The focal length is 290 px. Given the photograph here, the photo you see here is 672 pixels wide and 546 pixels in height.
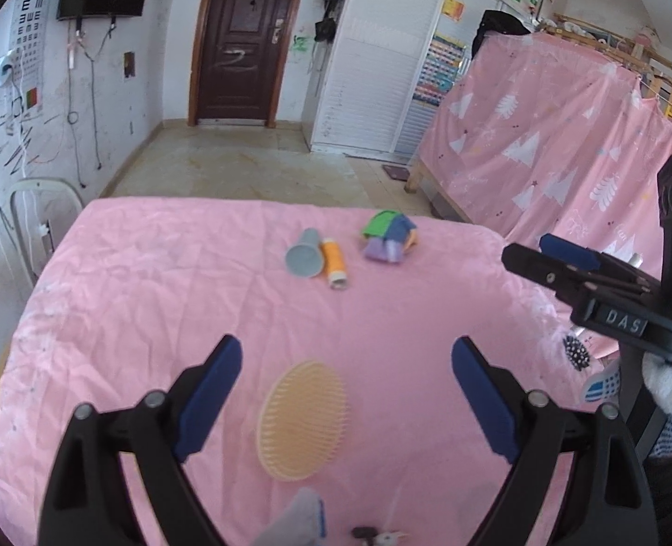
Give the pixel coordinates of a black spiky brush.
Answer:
(576, 352)

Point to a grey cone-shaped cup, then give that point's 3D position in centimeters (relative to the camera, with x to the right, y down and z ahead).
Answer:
(306, 253), at (-2.5, -1.6, 24.1)

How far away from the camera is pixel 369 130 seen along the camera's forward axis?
2.275m

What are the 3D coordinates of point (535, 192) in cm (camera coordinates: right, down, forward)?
(99.4, -40.0, 113.8)

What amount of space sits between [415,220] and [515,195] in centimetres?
125.9

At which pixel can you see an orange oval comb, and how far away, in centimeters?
[302,419], 13.7 centimeters

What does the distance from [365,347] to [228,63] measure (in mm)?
2883

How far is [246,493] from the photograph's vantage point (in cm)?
11.8

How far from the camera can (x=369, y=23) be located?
1545 mm

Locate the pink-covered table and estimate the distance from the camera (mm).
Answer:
(156, 297), 195 mm

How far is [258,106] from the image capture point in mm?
2413

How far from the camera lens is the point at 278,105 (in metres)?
2.468

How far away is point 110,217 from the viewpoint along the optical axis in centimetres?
23.9

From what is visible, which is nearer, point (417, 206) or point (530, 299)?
point (530, 299)

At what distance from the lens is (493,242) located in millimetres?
368

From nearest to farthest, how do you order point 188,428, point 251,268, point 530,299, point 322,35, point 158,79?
point 188,428 < point 251,268 < point 530,299 < point 322,35 < point 158,79

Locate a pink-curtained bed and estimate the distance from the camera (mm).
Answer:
[552,158], 1041 mm

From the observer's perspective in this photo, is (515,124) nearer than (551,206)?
No

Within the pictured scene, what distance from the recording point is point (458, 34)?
5.513ft

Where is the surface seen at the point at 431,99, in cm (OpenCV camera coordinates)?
(84.8, -156.0, 213.9)

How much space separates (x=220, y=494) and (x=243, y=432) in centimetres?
4.3

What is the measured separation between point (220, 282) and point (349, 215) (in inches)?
6.79

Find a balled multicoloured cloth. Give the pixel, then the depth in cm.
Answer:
[391,237], 27.4 cm
